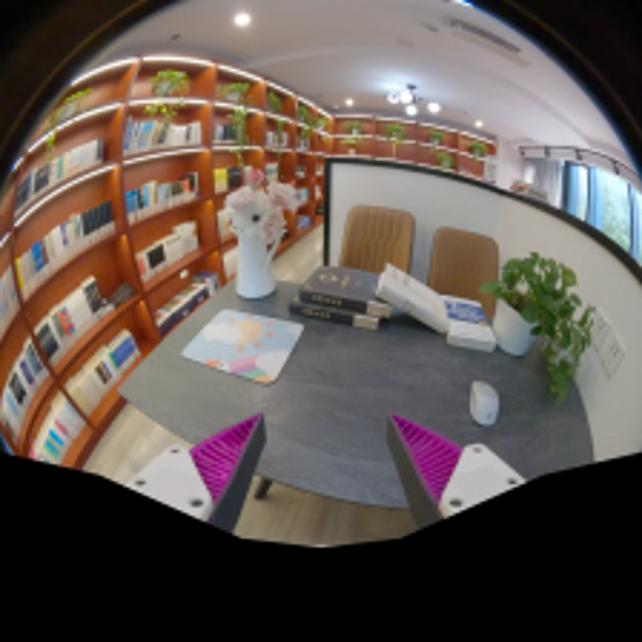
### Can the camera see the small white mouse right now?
yep

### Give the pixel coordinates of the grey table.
[345, 379]

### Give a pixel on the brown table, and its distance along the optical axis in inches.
can't see any brown table

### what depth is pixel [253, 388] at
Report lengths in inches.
18.1

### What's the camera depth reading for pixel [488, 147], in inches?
114.0

